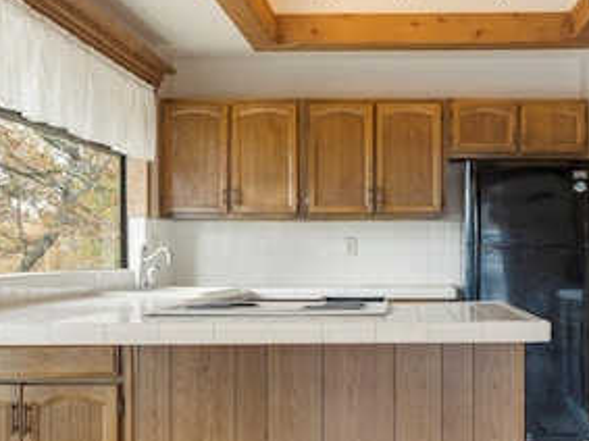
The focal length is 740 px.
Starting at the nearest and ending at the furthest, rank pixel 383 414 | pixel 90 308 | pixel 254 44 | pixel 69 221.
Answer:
pixel 383 414, pixel 90 308, pixel 69 221, pixel 254 44

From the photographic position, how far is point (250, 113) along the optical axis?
4.76 meters

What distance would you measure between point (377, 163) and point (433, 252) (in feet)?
2.48

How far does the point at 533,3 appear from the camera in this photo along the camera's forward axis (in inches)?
170

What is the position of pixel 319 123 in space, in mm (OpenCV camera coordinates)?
(170, -605, 4673)

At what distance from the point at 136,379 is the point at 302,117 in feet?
8.43

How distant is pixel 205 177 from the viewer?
15.8 feet

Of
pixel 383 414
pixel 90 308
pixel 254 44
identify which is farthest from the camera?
pixel 254 44

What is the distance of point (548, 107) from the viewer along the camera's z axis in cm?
444

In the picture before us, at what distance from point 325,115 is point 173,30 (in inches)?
39.5

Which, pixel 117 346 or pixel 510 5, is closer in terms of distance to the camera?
pixel 117 346

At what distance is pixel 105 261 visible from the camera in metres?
4.39

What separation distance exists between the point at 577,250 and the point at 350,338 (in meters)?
2.51

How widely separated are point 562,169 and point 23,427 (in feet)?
10.0

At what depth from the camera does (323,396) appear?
93.3 inches

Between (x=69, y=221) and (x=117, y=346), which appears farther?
(x=69, y=221)

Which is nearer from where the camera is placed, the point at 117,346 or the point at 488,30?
the point at 117,346

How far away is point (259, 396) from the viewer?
2396mm

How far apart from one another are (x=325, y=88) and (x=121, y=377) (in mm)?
2976

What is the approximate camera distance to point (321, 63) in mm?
5026

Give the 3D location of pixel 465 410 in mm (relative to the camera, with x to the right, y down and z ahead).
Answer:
(545, 609, 2293)

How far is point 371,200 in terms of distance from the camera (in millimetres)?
4576

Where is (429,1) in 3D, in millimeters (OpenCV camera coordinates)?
(827, -1335, 4435)
